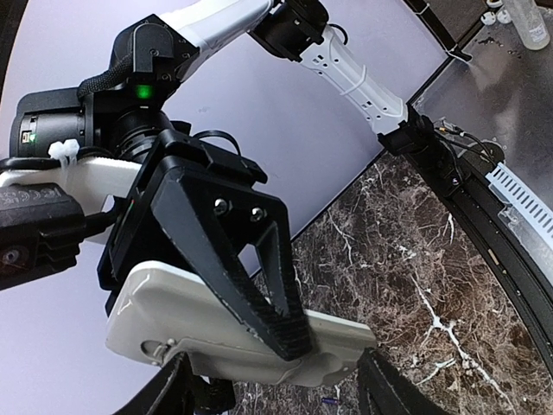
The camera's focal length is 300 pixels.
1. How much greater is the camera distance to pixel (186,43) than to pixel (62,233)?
12.3 cm
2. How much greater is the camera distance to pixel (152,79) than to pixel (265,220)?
4.7 cm
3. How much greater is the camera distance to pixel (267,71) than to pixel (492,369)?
34.3 cm
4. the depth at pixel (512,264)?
31.3 cm
